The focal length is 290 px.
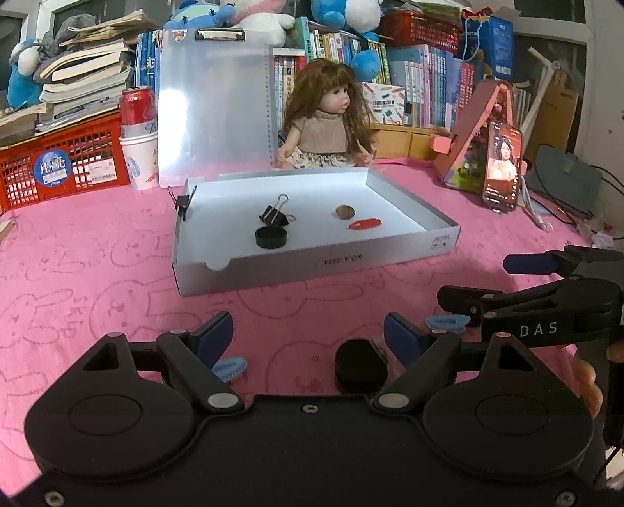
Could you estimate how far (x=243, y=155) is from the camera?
49.4 centimetres

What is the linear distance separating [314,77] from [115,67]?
0.368 meters

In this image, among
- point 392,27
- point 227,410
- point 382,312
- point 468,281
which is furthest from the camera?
point 392,27

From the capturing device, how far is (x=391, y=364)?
184mm

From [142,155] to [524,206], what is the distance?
29.19 inches

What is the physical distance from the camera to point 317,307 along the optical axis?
0.232 metres

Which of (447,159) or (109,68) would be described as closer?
(109,68)

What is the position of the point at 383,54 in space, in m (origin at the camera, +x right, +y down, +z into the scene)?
(0.178, -0.471, 0.587)

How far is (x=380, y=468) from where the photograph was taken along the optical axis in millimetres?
40

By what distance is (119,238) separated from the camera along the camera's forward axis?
0.990ft

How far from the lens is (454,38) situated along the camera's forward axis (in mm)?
580

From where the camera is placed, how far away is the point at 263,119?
50.1 centimetres

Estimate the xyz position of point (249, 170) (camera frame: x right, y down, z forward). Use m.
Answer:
(-0.108, -0.134, 0.498)

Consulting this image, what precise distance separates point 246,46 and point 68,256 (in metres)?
0.476

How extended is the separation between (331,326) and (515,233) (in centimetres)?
36.4

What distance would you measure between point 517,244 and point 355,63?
1.608 feet

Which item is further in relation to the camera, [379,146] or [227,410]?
[379,146]

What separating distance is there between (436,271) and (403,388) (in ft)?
0.808

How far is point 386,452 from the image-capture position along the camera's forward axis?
0.044 metres

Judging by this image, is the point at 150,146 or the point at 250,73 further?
the point at 250,73

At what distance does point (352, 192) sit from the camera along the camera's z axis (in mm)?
453

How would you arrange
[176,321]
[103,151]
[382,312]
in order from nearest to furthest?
[176,321], [382,312], [103,151]

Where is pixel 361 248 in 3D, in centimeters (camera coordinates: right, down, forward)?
(4.7, 0.2, 26.3)
